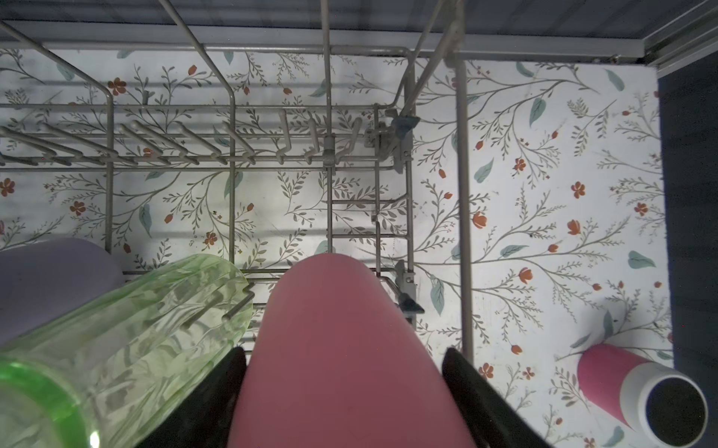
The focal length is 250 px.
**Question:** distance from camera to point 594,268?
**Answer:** 10.8 in

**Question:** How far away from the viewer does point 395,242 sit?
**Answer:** 10.6 in

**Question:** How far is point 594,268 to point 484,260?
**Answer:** 4.8 in

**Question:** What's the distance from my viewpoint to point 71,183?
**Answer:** 10.3 in

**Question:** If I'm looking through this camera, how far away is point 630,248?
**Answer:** 10.9 in

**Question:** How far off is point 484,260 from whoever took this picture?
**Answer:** 10.7 in

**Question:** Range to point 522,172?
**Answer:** 11.0 in

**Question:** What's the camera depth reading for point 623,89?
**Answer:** 11.3 in

